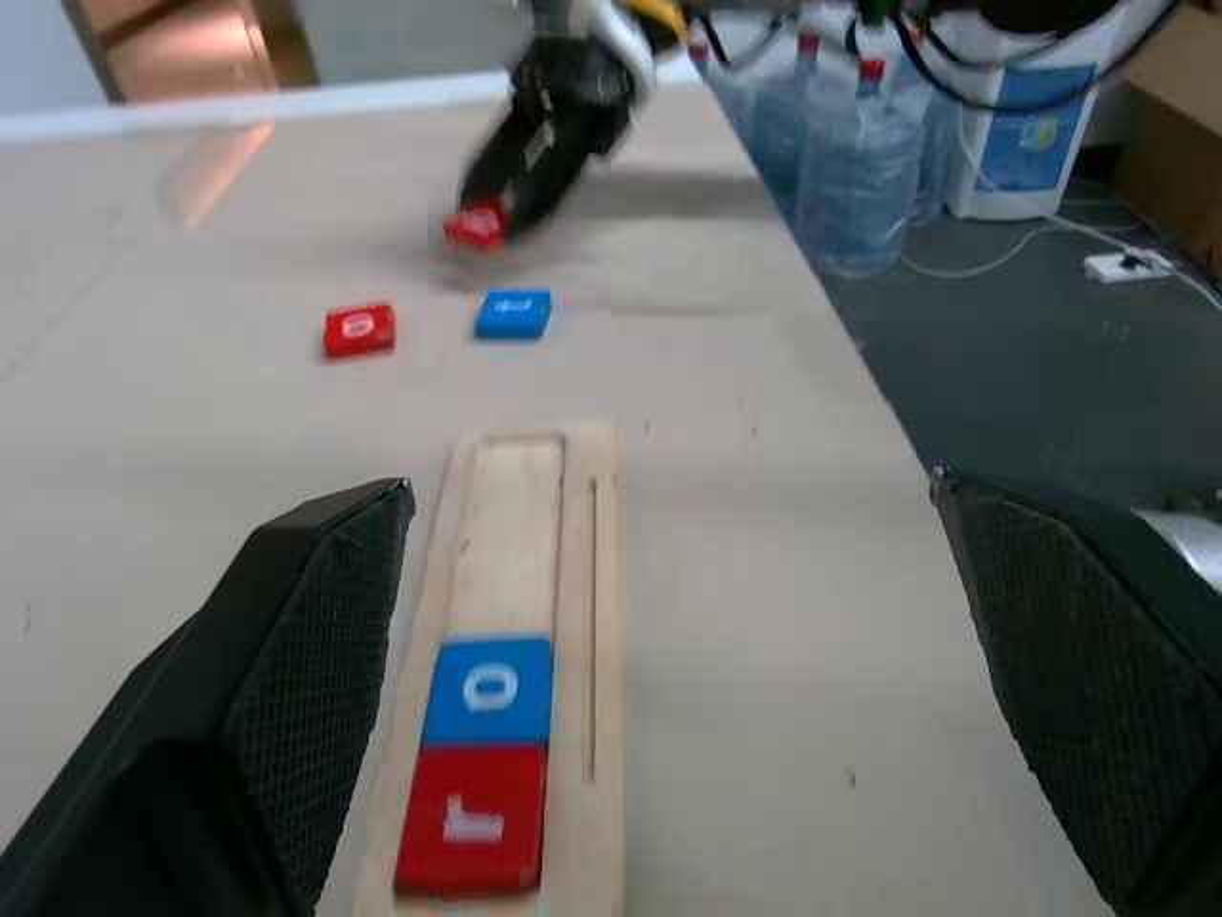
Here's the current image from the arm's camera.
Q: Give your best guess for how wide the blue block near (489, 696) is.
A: 1.2 inches
